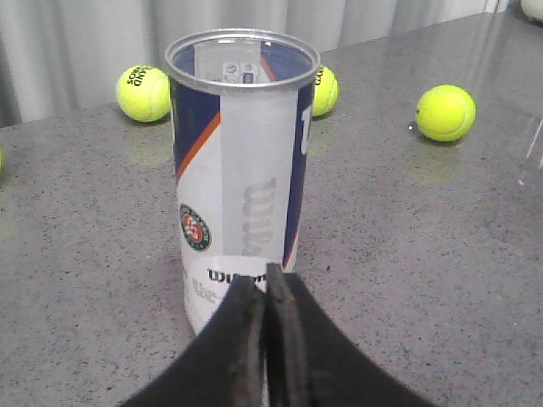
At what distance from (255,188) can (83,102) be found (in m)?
0.49

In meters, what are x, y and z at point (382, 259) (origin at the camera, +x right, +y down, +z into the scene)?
(0.093, 0.047, 0.422)

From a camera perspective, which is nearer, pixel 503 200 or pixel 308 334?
pixel 308 334

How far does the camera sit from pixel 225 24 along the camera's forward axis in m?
0.72

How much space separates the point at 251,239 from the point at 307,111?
0.07 meters

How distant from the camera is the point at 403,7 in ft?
3.09

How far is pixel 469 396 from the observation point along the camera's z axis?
325 mm

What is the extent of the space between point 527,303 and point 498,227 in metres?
0.09

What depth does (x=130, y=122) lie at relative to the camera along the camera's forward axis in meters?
0.59

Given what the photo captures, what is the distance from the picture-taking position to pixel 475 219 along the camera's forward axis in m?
0.47

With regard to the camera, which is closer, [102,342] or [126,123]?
[102,342]

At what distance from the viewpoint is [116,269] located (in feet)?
1.32

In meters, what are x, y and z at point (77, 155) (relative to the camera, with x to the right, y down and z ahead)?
(-0.207, -0.051, 0.533)

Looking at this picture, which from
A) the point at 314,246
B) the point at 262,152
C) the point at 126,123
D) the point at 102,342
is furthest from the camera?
the point at 126,123

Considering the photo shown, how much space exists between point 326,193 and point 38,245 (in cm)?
26.4

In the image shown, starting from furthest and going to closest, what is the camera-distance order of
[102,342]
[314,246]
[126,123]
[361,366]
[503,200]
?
[126,123]
[503,200]
[314,246]
[102,342]
[361,366]

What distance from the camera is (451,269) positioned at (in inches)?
16.37

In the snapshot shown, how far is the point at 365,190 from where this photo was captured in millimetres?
500

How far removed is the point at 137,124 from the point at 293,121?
1.301ft

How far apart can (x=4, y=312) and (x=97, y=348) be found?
8.0 centimetres

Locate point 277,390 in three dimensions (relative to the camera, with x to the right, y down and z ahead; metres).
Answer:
(0.001, 0.037, 0.100)

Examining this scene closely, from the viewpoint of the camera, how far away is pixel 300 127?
0.24 m

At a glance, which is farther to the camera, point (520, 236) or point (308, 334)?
point (520, 236)
